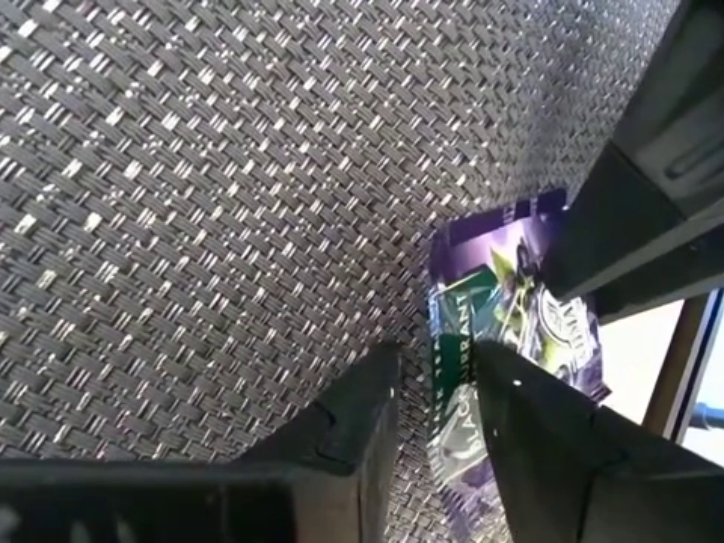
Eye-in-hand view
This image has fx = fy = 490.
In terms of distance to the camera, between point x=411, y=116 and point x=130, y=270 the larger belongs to point x=411, y=116.
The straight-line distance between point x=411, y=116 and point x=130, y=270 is 6.6cm.
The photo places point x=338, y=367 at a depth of 10.2cm.
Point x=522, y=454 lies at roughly 7.4cm from the camera.
